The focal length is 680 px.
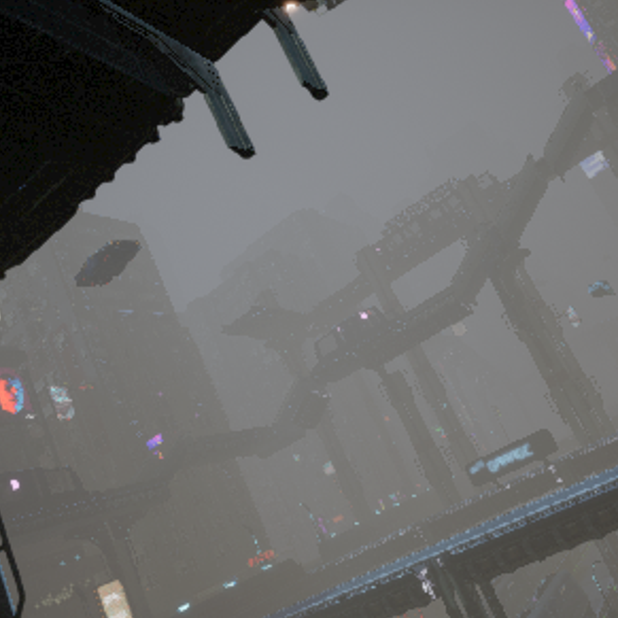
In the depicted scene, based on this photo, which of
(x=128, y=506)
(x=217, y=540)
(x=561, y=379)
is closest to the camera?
(x=128, y=506)

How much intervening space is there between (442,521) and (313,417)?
1964 cm

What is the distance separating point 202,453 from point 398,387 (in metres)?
22.6

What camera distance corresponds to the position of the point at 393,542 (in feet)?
201

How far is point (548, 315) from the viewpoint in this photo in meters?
75.6

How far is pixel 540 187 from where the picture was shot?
211 ft

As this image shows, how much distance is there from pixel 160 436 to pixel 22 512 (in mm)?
28552

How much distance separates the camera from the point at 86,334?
7223 centimetres

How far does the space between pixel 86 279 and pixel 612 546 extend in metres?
44.4

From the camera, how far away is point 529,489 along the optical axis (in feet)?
182

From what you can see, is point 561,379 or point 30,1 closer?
point 30,1

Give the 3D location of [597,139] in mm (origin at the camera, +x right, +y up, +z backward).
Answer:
(31721, 18338, -74240)

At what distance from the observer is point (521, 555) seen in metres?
27.2

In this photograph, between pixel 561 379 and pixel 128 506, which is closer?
pixel 128 506

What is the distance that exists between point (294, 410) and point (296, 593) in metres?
19.2

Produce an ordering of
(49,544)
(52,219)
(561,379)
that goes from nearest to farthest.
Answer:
(52,219) → (49,544) → (561,379)

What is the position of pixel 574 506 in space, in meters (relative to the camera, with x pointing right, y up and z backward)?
(10.45, -7.84, -25.85)

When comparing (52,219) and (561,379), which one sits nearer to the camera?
(52,219)

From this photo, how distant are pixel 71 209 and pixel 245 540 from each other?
233ft

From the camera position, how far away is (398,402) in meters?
72.6

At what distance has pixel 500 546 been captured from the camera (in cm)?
2760

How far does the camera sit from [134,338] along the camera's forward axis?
78609 mm

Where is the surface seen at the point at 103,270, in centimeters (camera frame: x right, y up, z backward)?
(-1081, 186, -3656)
